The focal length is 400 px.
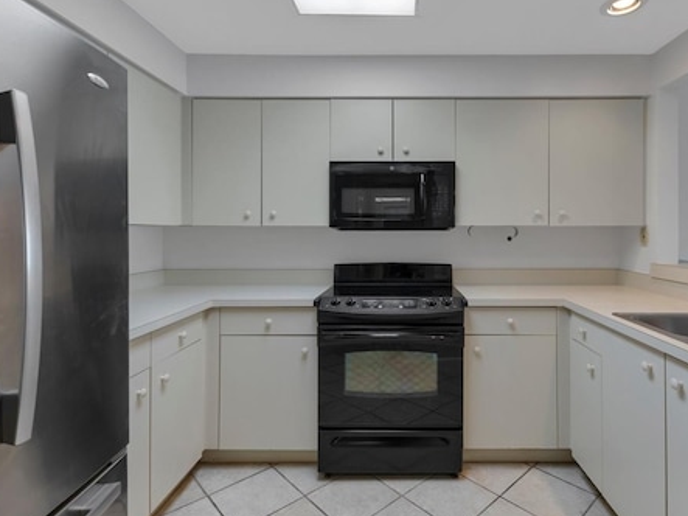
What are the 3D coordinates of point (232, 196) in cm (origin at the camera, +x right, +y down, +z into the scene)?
(-66, -38, 253)

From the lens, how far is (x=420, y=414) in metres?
2.09

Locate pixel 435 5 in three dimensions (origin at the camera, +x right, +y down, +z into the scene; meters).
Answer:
(0.42, -1.14, 1.68)

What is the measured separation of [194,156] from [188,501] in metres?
1.83

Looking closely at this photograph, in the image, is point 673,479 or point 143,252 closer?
point 673,479

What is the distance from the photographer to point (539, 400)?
6.79ft

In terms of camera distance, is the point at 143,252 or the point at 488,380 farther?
the point at 143,252

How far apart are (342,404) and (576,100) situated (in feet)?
7.28

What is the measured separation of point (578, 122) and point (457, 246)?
1075 mm

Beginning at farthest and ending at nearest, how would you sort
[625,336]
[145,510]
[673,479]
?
[145,510] > [625,336] > [673,479]

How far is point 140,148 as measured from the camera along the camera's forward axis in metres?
2.13

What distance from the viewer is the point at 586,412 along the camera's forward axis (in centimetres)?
184

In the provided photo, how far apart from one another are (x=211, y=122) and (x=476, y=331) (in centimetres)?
198

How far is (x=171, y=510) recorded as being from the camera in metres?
2.03

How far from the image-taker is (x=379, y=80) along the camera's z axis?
2311mm

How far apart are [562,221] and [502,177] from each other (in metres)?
0.46

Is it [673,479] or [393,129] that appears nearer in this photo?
[673,479]

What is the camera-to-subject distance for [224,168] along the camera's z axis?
2522mm

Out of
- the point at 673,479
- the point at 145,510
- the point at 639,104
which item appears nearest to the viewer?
the point at 673,479

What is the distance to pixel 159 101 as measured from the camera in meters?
2.26

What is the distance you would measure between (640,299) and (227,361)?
224cm

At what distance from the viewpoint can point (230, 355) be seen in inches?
89.5

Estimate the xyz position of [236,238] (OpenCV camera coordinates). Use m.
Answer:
(-0.70, -0.14, 2.83)
